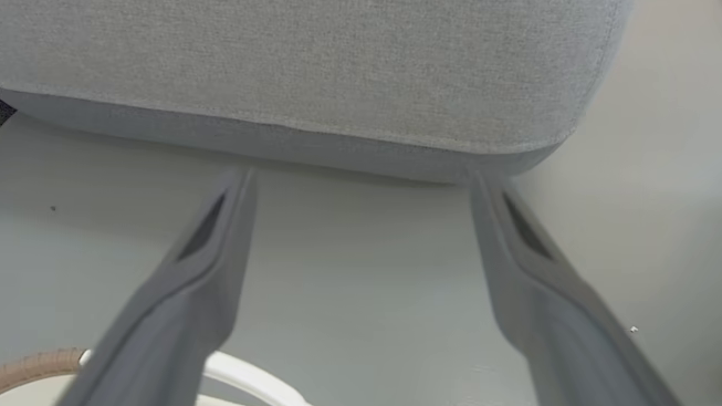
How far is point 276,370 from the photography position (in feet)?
1.31

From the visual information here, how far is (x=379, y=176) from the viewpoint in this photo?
0.52 m

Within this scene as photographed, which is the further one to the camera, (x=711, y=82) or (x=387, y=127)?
(x=711, y=82)

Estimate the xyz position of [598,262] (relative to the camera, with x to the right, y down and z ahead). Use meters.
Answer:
(0.202, 0.050, 0.454)

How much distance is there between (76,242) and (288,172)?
19.5cm

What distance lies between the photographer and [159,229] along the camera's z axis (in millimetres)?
488

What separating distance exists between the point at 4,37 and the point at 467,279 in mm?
410

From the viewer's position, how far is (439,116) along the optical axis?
14.82 inches

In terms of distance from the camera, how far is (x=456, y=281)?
0.45 meters

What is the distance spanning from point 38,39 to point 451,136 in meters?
0.32

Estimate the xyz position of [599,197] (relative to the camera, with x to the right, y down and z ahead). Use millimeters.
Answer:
(226, -5, 502)

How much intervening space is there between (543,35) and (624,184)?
0.824 ft

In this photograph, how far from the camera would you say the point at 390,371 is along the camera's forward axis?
0.40 m

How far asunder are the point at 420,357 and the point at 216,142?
0.25m

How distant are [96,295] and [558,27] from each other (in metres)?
0.40

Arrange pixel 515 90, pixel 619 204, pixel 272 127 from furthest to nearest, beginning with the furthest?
1. pixel 619 204
2. pixel 272 127
3. pixel 515 90

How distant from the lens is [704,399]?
1.229 feet

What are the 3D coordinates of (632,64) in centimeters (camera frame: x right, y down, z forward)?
(34.2, -17.2, 64.8)

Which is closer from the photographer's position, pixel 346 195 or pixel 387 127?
pixel 387 127

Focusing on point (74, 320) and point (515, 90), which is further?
point (74, 320)

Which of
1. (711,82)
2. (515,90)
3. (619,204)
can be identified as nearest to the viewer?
(515,90)

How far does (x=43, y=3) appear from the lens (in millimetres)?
375

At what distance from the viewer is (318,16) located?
0.34m
